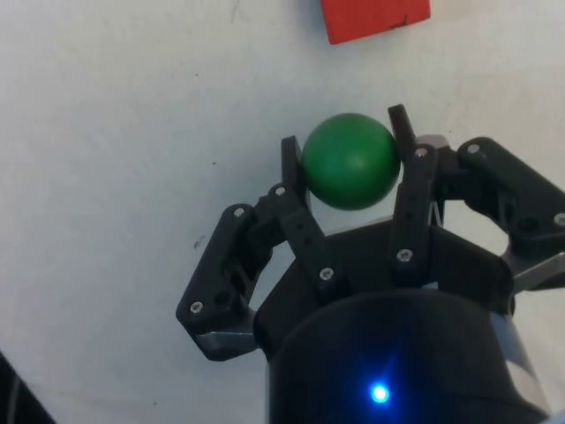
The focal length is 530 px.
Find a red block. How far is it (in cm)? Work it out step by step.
Pixel: (373, 18)
Edge pixels: (325, 22), (420, 22)
Size in the image = 420 - 325 = 95 px
Actual size ≈ 4.5 cm
Distance = focal length * actual size / size in the image = 530 * 4.5 / 95 = 25.1 cm
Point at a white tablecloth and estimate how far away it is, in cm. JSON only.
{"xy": [133, 132], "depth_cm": 35.8}
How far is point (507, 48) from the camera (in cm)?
31.0
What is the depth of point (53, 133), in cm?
36.4
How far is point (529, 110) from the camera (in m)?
0.330
